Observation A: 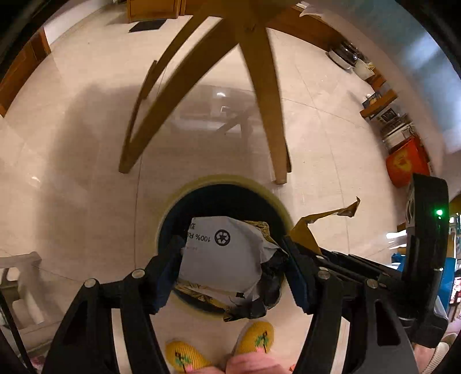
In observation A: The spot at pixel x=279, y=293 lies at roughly 9.0cm from the camera.
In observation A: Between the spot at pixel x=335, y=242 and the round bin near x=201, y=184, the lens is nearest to the round bin near x=201, y=184.
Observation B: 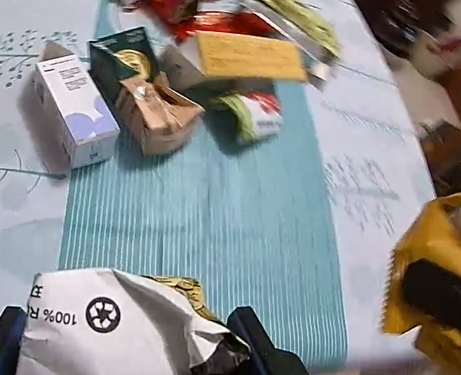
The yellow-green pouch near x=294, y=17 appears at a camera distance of 43.7cm.
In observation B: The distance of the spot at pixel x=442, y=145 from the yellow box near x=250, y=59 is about 126.2cm.
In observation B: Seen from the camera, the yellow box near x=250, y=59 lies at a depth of 33.2cm.
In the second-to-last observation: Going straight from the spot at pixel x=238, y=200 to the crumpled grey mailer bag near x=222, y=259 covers 25.1cm.
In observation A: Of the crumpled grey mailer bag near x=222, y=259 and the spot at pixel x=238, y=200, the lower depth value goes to the crumpled grey mailer bag near x=222, y=259.
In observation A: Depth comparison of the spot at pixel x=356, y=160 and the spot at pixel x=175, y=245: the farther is the spot at pixel x=356, y=160.
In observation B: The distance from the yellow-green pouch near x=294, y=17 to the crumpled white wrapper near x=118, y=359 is 44.3cm.
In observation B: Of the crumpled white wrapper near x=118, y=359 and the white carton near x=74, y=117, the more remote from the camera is the white carton.
